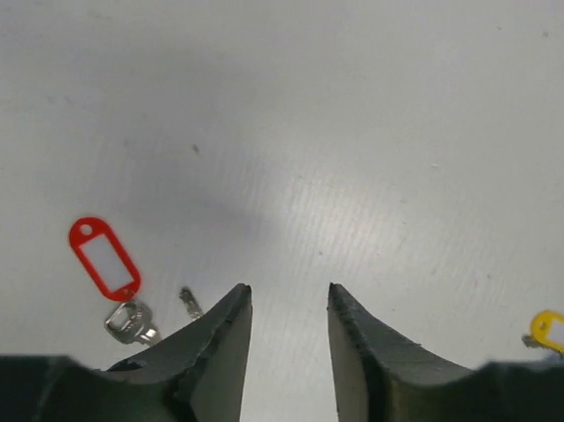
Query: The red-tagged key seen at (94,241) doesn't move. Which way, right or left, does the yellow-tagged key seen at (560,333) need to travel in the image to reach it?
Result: Left
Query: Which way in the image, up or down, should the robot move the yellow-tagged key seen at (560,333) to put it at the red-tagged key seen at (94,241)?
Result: Up
